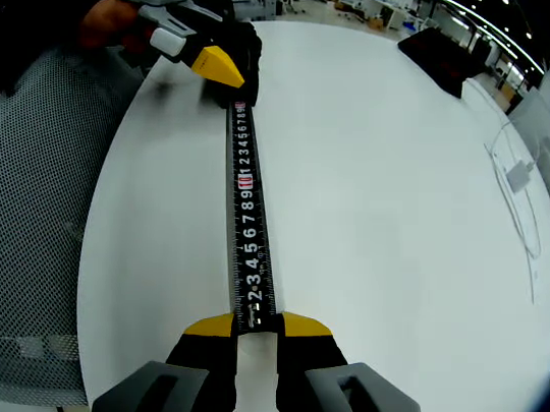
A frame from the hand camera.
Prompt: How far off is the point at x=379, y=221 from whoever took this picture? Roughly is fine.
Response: 16 centimetres.

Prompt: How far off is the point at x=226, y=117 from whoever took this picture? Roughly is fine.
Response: 20 centimetres.

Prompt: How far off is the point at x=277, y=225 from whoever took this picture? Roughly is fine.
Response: 15 centimetres.

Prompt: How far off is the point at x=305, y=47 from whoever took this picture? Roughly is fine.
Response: 29 centimetres.

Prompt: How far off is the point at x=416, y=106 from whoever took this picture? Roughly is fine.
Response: 24 centimetres.

